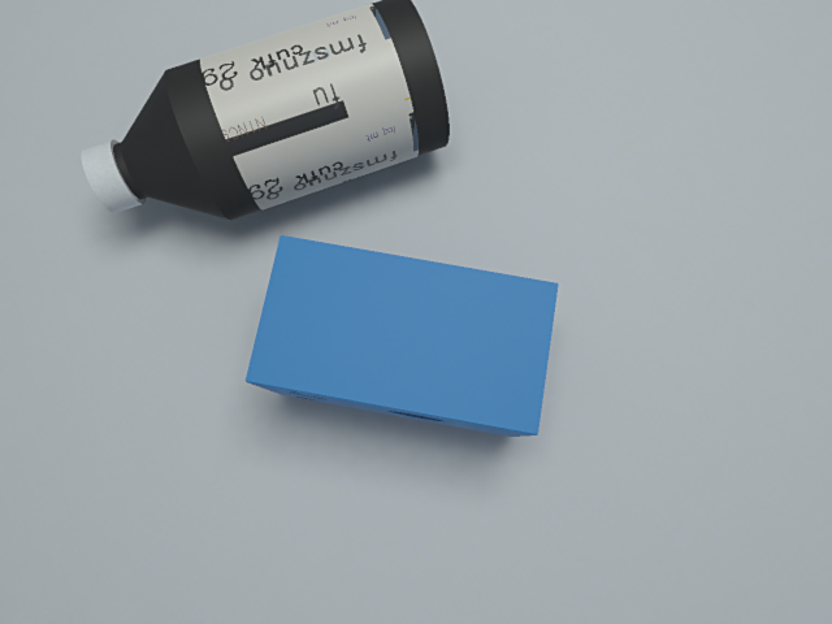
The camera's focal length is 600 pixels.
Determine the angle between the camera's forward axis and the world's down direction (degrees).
12
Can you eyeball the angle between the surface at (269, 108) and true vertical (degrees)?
69
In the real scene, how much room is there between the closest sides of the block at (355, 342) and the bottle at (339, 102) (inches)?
1.1
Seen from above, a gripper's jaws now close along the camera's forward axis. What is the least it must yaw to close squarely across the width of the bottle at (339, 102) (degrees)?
21
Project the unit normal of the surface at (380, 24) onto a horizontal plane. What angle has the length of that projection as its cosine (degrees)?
78
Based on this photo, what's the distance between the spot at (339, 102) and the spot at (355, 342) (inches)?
3.9
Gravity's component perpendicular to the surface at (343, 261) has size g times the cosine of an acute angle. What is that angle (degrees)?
0
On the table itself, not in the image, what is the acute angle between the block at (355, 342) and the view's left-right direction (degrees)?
10
